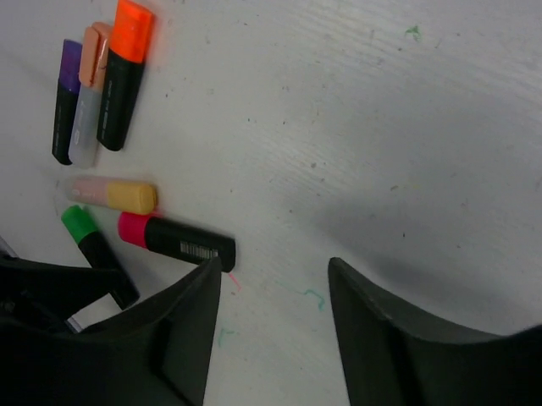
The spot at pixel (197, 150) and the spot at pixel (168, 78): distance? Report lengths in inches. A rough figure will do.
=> 2in or so.
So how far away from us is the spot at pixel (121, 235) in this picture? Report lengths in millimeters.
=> The camera is 260mm from the spot at pixel (121, 235).
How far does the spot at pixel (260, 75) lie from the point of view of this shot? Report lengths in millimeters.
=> About 187mm.
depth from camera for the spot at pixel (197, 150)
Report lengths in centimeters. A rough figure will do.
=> 22cm, roughly.
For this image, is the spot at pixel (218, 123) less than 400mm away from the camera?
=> yes
